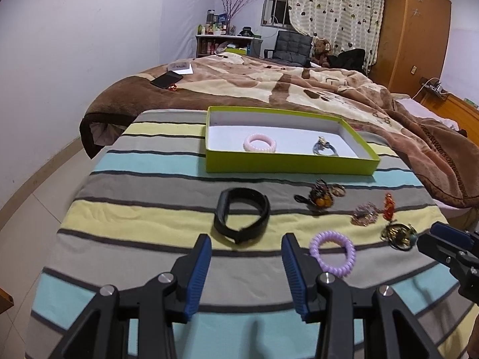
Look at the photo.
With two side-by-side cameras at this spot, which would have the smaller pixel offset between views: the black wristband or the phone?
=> the phone
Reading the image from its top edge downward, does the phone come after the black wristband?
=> no
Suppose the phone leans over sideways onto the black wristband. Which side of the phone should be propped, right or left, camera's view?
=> right
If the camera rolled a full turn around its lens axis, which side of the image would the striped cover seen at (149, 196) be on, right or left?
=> left
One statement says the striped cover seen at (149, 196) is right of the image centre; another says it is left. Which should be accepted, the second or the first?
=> the second
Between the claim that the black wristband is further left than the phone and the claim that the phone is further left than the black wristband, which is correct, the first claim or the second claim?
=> the second claim
